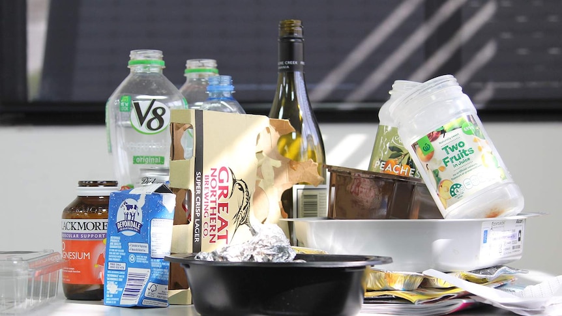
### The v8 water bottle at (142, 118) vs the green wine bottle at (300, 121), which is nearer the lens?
The v8 water bottle is closest.

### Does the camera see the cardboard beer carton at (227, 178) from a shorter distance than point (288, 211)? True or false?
True.

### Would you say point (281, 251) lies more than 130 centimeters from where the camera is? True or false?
False.

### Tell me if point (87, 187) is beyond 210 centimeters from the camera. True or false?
False.

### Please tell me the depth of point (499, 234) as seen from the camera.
The camera is 108.6 centimeters from point (499, 234).

